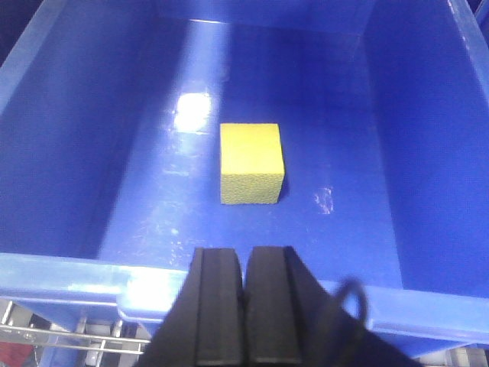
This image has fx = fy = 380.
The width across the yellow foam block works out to 5.8 centimeters.
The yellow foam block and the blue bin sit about 15.7 centimeters from each other.
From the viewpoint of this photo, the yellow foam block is 34.1 centimeters away.
